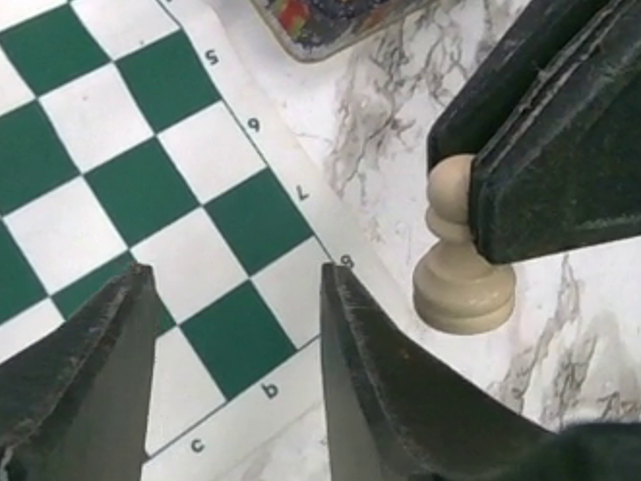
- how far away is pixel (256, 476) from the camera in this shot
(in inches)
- about 13.4 inches
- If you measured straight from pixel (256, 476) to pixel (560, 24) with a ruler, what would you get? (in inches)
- about 10.2 inches
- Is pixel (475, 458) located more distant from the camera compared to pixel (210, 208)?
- no
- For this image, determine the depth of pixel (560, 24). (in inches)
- about 4.7 inches
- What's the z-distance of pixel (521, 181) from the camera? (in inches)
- about 4.4 inches
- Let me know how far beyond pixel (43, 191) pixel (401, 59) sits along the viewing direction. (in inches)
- about 3.3 inches
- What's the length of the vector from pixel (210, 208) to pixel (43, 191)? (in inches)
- about 2.8 inches
